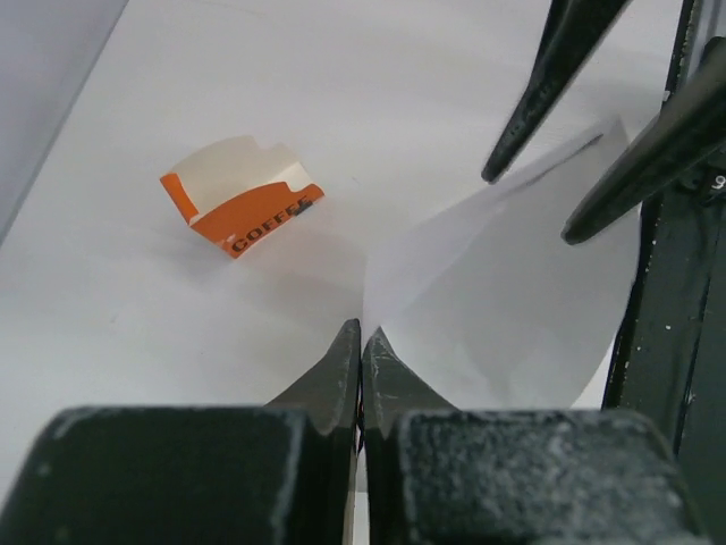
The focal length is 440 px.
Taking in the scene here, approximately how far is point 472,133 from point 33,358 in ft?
1.843

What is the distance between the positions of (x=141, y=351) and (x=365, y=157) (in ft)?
1.095

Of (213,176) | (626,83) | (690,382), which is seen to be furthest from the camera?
(626,83)

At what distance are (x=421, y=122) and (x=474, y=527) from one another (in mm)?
535

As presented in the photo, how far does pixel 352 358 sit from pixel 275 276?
39.9 centimetres

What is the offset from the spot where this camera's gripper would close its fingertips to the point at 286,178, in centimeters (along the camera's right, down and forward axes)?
(-7.8, -11.4, 28.9)

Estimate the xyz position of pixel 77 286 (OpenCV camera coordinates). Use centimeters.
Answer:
(-33.6, 1.2, 51.0)

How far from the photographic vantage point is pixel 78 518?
29 millimetres

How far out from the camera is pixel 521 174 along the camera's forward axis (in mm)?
499

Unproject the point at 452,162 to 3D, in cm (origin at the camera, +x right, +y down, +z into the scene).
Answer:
(9.8, -12.9, 50.8)

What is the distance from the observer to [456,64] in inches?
21.17

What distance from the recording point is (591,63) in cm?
52.5

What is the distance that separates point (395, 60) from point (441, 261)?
10.37 inches

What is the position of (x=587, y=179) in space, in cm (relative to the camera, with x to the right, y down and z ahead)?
(24.6, -10.7, 49.2)

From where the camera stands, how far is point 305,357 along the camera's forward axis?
46.9cm

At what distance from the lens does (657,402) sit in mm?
429

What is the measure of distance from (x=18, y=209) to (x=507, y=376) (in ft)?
1.994

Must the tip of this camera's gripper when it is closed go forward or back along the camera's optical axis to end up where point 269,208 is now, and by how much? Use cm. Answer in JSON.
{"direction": "forward", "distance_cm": 30.1}

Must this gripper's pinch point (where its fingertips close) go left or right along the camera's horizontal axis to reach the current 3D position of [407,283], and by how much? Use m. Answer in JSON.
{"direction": "right", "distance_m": 0.046}

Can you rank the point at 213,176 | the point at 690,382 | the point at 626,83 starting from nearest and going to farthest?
the point at 213,176 → the point at 690,382 → the point at 626,83

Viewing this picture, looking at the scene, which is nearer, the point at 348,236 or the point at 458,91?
the point at 348,236

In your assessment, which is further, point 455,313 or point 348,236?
point 348,236

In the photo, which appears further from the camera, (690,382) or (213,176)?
(690,382)

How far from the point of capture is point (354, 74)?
0.546 m

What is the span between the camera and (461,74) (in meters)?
0.534

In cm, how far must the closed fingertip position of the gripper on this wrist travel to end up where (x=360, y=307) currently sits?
32.8

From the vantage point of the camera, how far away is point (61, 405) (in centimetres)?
47.9
